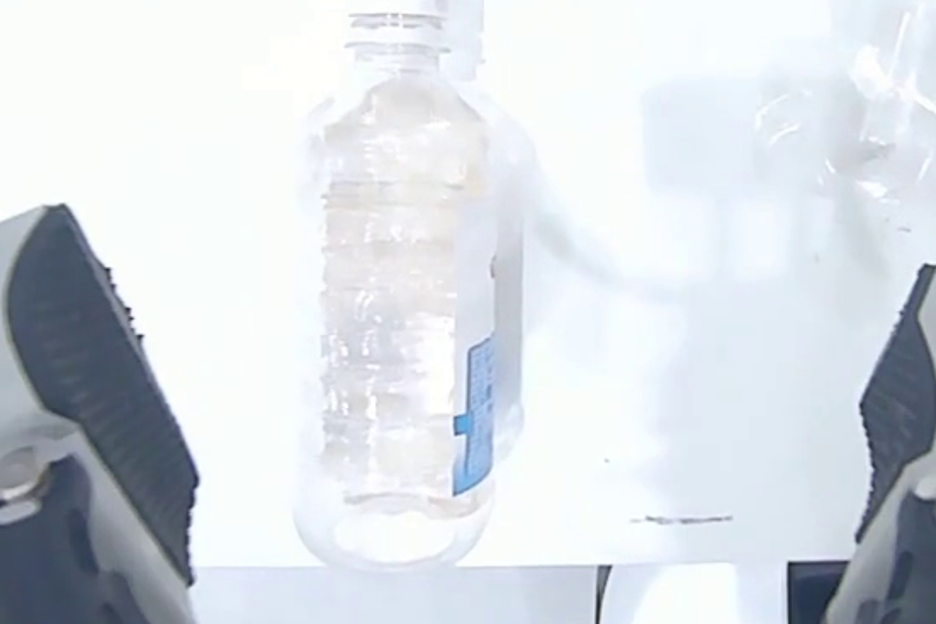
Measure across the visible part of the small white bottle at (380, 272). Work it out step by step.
Physical span: about 5.1 cm
Edge pixels: (307, 271), (492, 275)
Apparent span = sqrt((492 - 307)^2 + (275 - 271)^2) = 185 px
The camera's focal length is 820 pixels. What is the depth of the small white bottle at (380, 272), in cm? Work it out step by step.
Depth = focal length * physical span / apparent span = 820 * 5.1 / 185 = 22.6 cm
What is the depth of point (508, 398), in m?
0.298
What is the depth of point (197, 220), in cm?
29.9
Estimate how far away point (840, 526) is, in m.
0.296
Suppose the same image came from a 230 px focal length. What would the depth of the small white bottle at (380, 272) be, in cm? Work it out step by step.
Depth = focal length * physical span / apparent span = 230 * 5.1 / 185 = 6.3 cm
